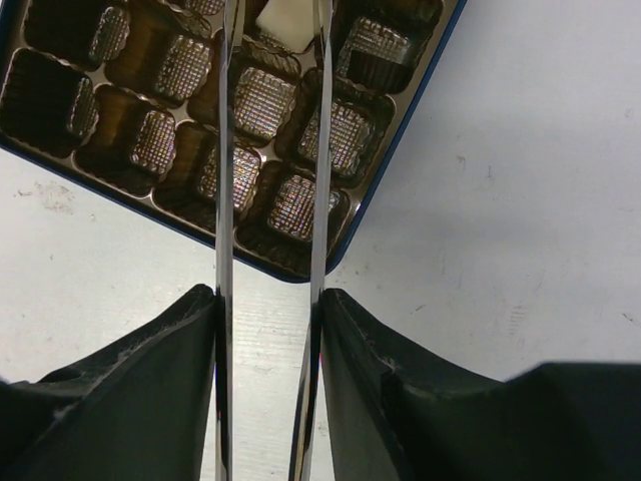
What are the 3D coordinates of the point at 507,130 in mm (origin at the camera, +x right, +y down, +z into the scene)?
(95, -56, 232)

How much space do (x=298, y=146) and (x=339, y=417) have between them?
155 millimetres

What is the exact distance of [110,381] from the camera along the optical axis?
0.064 meters

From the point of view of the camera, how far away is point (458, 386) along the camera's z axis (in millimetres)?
64

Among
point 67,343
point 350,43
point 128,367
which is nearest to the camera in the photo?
point 128,367

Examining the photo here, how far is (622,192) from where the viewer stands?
23.4 cm

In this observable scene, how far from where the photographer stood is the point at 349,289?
0.249m

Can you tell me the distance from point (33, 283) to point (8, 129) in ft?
0.359

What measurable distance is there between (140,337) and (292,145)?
15.8cm

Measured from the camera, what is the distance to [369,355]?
0.283 ft

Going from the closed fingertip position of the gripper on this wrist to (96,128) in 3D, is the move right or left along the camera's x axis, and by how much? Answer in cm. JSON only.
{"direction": "left", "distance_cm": 9.1}

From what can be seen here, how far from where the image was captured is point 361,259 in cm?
24.6

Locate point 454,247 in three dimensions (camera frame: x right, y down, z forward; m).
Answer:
(0.071, 0.003, 0.242)

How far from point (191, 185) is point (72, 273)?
10.2cm

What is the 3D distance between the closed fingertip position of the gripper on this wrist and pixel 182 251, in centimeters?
12.0

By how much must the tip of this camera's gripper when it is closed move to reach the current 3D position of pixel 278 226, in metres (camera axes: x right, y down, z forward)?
(-0.005, -0.025, 0.090)

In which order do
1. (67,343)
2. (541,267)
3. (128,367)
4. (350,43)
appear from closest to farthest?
(128,367), (350,43), (541,267), (67,343)

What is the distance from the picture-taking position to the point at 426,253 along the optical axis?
9.59 inches

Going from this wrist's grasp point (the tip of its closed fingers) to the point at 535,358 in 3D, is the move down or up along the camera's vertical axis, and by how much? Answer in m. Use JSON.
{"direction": "down", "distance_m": 0.046}

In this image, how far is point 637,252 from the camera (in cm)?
23.8

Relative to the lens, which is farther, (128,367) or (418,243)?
(418,243)

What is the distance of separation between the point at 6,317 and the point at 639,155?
376mm

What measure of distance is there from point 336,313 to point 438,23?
5.05 inches

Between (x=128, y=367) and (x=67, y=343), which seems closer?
(x=128, y=367)

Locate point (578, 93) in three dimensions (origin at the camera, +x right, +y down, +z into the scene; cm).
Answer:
(12.7, -7.3, 22.8)

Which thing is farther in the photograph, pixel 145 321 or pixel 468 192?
pixel 145 321

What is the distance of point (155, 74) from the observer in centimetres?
22.1
